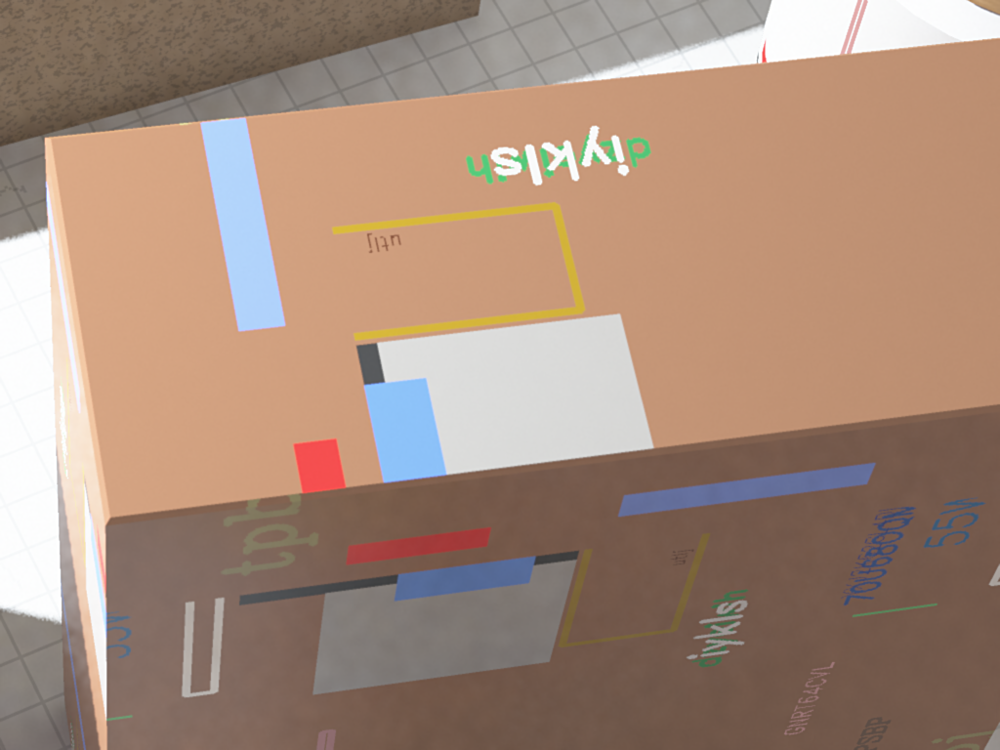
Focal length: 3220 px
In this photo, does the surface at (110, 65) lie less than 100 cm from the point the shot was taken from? yes
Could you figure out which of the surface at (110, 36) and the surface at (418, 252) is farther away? the surface at (110, 36)
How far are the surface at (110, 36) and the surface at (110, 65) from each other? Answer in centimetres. 1.1 cm
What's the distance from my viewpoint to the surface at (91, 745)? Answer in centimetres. 56.1 cm
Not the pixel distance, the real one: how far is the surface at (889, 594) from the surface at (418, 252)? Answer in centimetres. 10.3 cm
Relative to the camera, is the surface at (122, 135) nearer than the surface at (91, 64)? yes
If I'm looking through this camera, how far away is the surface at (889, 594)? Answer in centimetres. 51.9 cm
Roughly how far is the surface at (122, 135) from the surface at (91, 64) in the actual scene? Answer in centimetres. 22.9 cm
